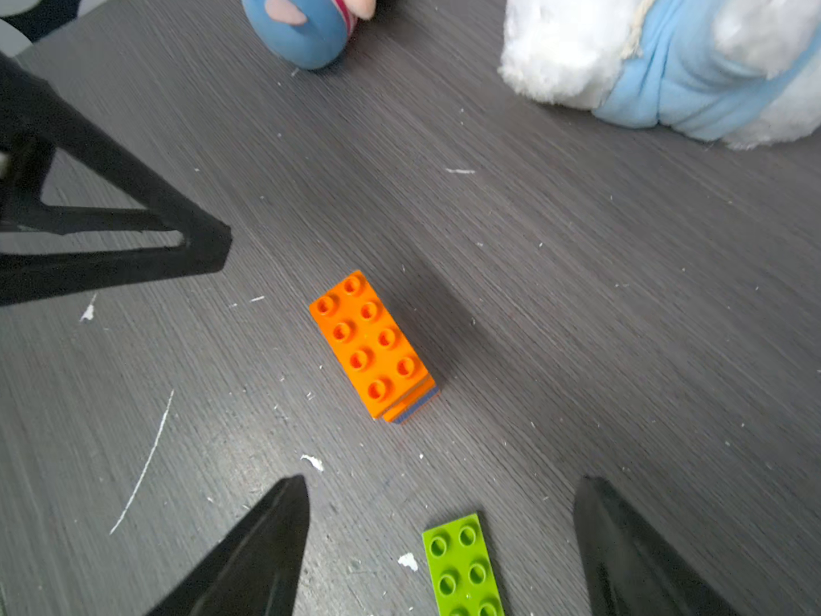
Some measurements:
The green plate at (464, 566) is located 13 centimeters from the end effector's fingertips.
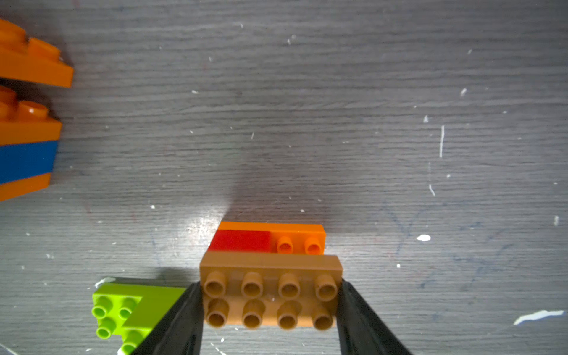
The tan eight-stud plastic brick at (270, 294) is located 1 centimeter from the end effector's fingertips.
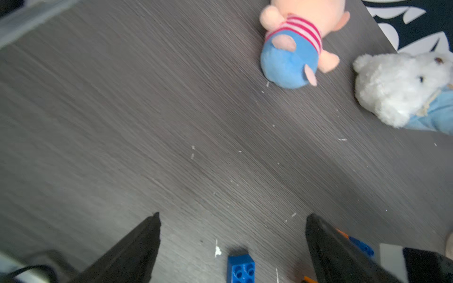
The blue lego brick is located 14 centimeters from the end effector's fingertips.
